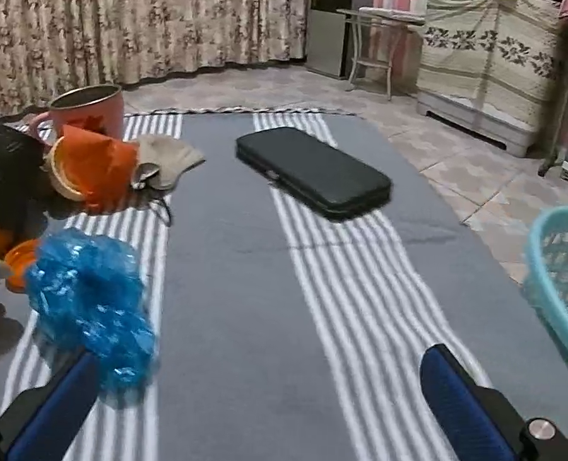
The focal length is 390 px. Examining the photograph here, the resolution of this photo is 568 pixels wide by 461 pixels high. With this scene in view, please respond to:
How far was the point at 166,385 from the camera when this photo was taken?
0.571ft

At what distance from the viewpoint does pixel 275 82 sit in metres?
2.427

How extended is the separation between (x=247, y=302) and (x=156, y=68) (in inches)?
98.84

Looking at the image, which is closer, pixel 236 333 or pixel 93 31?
pixel 236 333

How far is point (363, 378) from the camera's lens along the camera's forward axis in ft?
0.607

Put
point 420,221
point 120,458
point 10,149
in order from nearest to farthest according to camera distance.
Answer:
point 120,458, point 10,149, point 420,221

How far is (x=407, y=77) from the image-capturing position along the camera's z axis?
240.6 cm

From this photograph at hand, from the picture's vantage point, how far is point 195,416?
16.1 cm

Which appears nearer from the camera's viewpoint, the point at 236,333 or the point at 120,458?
the point at 120,458

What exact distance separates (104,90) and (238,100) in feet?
5.918

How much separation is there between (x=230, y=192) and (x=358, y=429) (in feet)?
0.737

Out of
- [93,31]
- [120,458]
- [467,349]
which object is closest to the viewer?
[120,458]

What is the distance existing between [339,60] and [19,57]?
2127 millimetres

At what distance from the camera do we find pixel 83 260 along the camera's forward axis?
181 mm

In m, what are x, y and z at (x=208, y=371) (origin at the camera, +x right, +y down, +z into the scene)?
(-0.037, 0.071, 0.184)

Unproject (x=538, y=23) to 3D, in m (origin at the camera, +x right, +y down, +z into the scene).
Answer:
(1.241, -0.991, 1.375)

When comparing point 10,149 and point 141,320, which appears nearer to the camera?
point 141,320

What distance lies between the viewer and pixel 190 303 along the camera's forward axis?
0.729 feet

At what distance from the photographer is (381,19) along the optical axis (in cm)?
224.1

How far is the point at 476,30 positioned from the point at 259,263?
6.583 ft

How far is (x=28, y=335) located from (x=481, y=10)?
84.71 inches

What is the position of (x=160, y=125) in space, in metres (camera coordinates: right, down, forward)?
(-0.147, -0.128, 0.440)

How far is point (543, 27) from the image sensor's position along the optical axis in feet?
4.474
